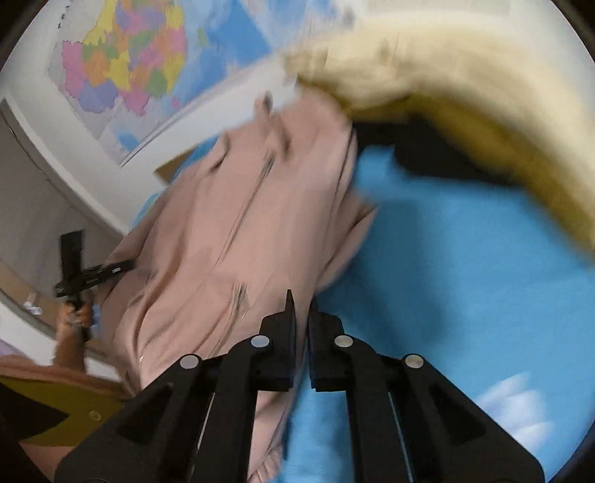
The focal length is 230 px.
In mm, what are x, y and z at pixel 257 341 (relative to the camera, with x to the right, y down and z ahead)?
(-15, 36, 78)

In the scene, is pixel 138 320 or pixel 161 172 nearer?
pixel 138 320

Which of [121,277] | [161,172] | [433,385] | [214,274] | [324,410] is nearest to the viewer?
[433,385]

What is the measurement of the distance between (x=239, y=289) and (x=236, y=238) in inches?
2.80

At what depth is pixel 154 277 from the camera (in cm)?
28.8

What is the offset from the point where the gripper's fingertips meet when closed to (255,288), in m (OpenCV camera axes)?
(-0.040, 0.008, 0.083)

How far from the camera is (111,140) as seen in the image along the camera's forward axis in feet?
1.845

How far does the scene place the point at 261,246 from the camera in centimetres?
23.7

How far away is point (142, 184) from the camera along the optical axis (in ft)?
2.491

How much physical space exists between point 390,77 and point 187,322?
344mm

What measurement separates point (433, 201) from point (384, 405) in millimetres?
200

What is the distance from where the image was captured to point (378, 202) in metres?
0.225

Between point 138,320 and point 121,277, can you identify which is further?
point 121,277

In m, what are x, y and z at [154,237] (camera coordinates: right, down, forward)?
(-0.251, -0.009, 0.352)

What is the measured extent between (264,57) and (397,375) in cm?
46.3

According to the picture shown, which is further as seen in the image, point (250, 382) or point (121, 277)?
point (121, 277)

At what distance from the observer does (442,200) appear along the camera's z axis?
0.619 ft

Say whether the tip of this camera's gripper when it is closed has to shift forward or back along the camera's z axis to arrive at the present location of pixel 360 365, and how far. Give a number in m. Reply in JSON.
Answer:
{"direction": "back", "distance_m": 0.065}

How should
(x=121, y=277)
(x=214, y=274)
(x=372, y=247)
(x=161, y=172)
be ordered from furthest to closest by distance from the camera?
(x=161, y=172) → (x=121, y=277) → (x=214, y=274) → (x=372, y=247)

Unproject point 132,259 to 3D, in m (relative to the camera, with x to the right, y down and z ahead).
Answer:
(-0.302, 0.032, 0.344)

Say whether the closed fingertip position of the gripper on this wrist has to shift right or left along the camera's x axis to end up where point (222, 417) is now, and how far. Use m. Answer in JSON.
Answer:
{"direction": "left", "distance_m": 0.020}

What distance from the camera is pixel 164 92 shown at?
0.397 m

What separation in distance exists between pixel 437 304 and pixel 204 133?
581 mm

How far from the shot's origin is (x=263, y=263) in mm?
223

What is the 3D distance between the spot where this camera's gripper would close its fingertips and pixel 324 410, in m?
0.088

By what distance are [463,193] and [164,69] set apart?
0.590 metres

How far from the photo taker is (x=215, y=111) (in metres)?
0.436
